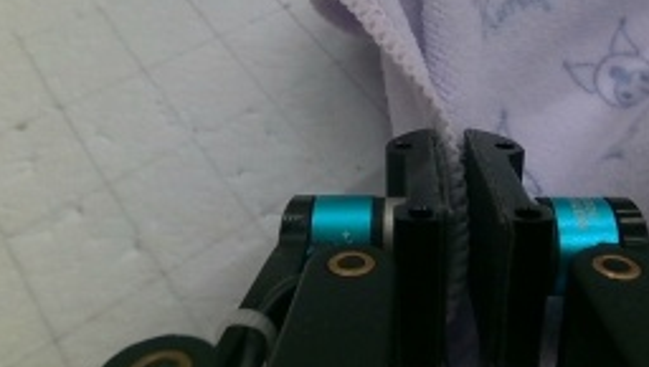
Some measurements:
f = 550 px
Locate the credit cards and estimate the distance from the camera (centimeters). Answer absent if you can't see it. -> absent
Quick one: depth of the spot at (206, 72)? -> 13.6 cm.
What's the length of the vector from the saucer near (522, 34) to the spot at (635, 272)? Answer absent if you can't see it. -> absent
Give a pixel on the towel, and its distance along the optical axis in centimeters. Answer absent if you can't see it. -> (622, 13), 13.8 cm
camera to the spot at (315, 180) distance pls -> 12.2 cm.
